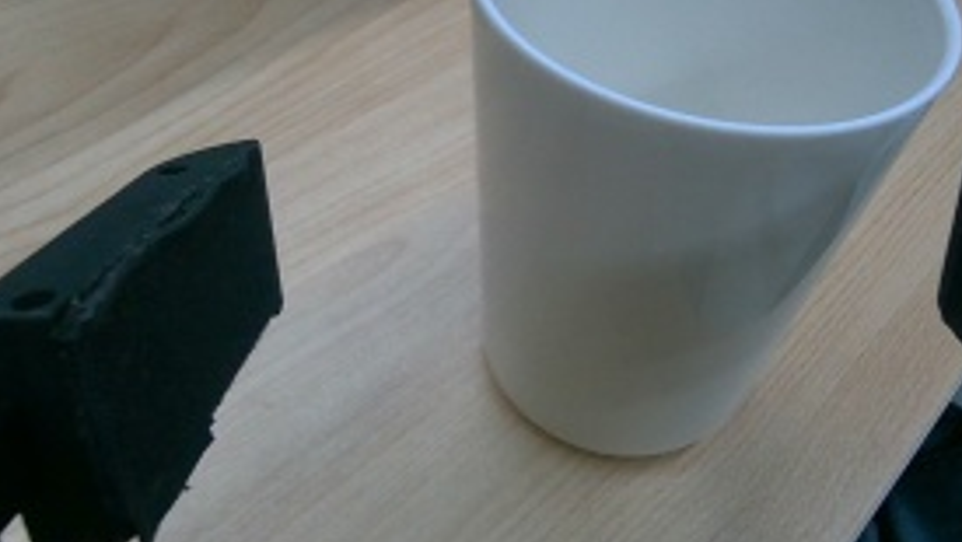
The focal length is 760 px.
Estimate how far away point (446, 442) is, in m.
0.166
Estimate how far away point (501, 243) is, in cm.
13.4
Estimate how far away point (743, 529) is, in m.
0.158
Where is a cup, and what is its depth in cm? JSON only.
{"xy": [694, 141], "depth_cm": 9.4}
